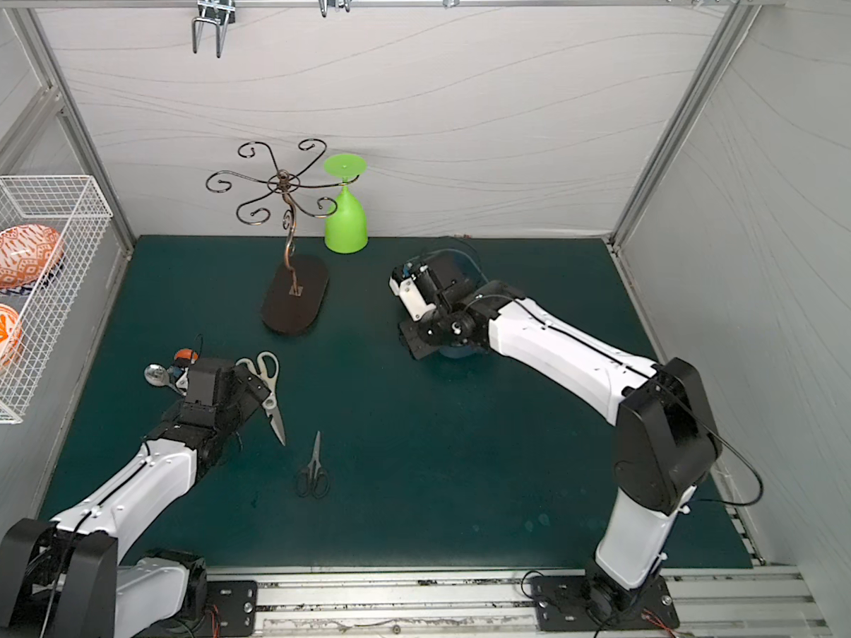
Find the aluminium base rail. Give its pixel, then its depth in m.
(295, 607), 0.764 m
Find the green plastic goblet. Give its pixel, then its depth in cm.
(344, 220), 94.5 cm
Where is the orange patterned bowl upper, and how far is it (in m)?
(9, 258), 0.736 m
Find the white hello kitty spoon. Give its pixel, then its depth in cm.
(158, 376), 98.2 cm
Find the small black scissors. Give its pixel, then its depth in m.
(311, 479), 0.872 m
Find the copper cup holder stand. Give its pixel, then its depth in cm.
(294, 302), 110.8 cm
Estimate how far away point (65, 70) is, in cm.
93.9
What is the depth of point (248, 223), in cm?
80.0
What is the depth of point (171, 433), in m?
0.641
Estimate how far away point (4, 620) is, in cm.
41.2
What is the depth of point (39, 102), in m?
0.915
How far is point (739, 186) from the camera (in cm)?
88.8
